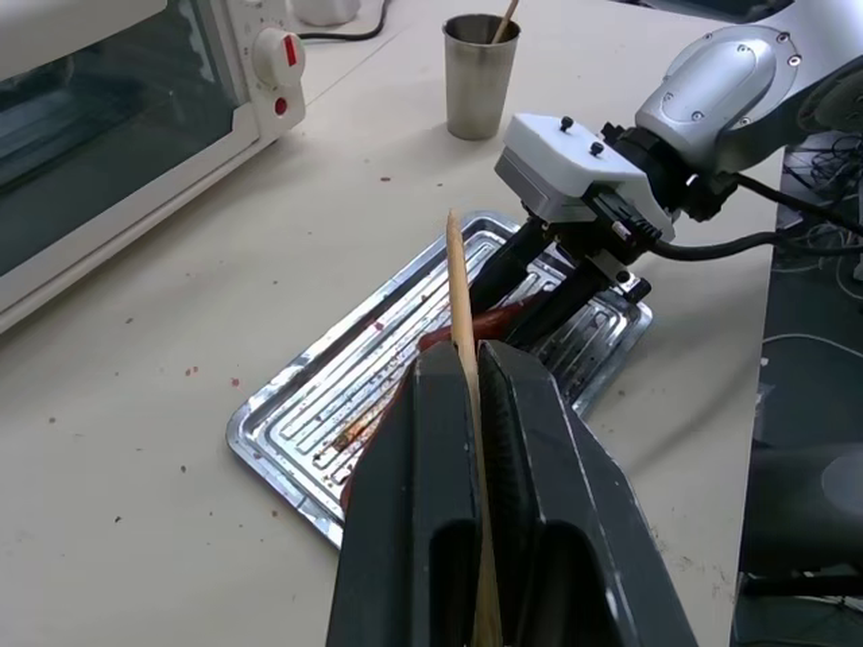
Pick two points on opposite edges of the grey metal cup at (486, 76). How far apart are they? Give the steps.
Real size ~ 5.3 cm
Opposite edges: (447, 76), (509, 76)
Size in pixels = 509 - 447 = 62 px
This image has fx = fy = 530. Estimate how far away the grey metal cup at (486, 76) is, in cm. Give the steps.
Depth = focal length * real size / size in pixels = 530 * 5.3 / 62 = 45.3 cm
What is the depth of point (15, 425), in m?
0.295
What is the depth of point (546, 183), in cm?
22.9
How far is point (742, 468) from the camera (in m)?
0.264
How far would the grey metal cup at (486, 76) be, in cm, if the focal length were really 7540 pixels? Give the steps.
Depth = focal length * real size / size in pixels = 7540 * 5.3 / 62 = 644.5 cm
